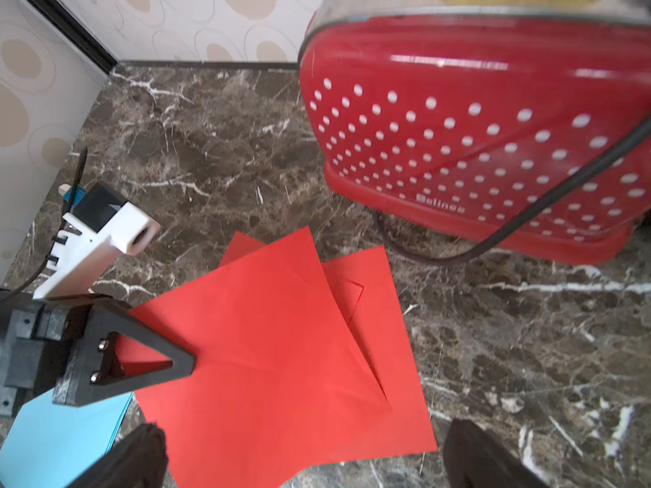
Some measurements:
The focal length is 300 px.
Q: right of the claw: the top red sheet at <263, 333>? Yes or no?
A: no
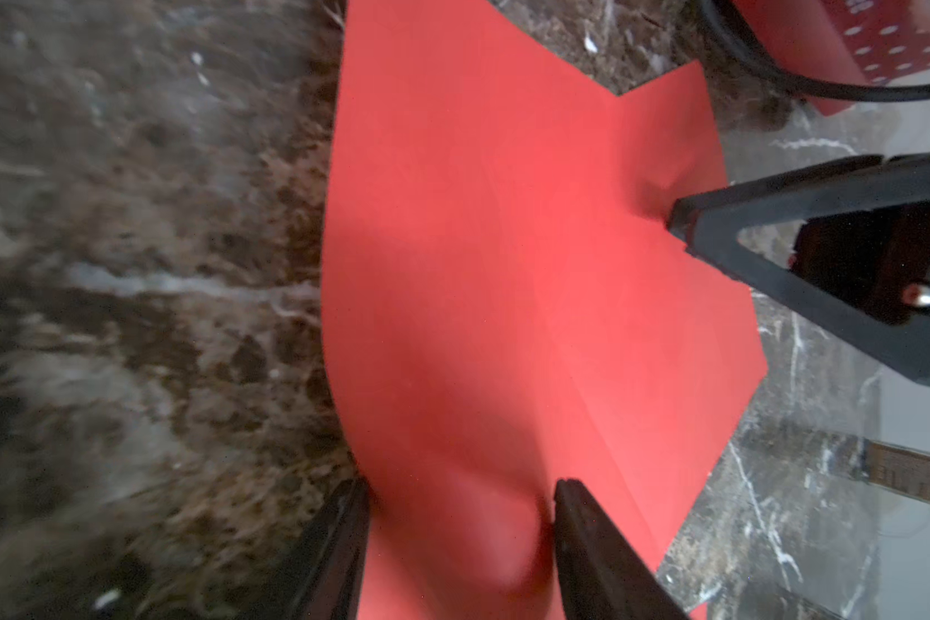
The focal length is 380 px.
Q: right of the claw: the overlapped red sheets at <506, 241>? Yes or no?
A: yes
